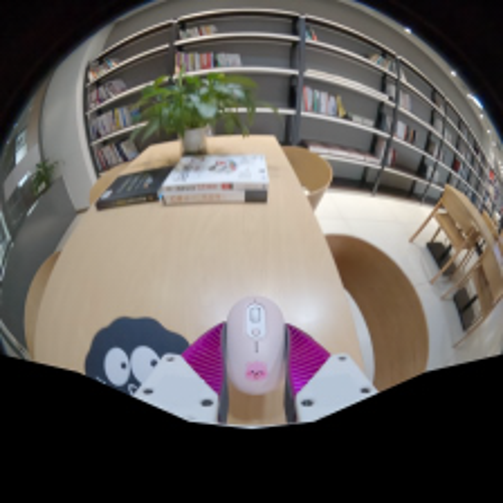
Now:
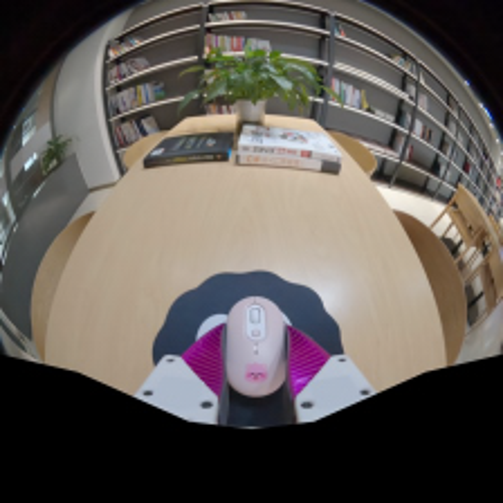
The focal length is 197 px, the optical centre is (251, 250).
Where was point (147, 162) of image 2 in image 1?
[99, 205]
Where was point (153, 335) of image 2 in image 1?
[83, 355]
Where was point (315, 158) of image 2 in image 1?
[237, 189]
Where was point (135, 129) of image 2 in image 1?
[115, 152]
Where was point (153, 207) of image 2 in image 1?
[93, 253]
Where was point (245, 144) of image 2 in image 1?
[169, 185]
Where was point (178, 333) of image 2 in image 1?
[94, 356]
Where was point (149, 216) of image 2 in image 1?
[89, 261]
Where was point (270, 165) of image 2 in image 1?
[193, 202]
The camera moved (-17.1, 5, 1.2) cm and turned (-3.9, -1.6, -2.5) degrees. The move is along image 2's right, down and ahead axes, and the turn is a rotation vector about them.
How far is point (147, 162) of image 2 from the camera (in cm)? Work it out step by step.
Same point in image 1: (99, 205)
Lens distortion: too large to triangulate
Estimated depth: about 44.8 cm
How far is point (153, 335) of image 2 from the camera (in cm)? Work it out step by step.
Same point in image 1: (83, 355)
Lens distortion: too large to triangulate
Estimated depth: about 20.1 cm
